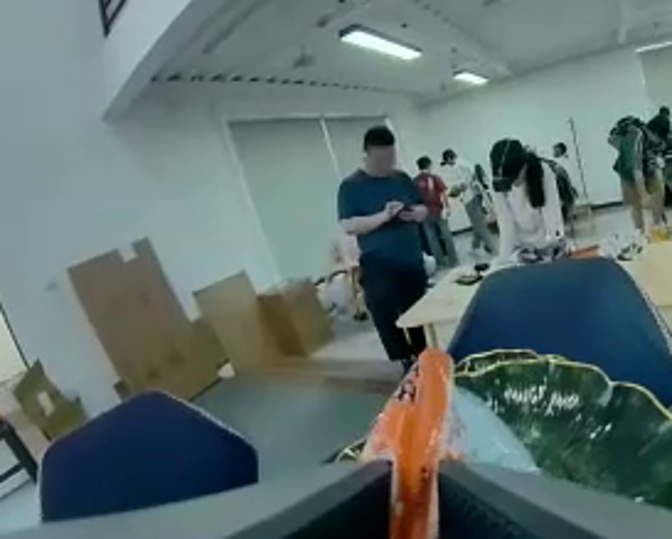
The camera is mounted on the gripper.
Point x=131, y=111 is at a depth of 3150 millimetres.
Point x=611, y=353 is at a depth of 517 millimetres.
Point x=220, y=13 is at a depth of 2499 millimetres.
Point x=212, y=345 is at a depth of 3392 millimetres.
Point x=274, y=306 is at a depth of 3771 millimetres.
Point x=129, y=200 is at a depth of 3105 millimetres.
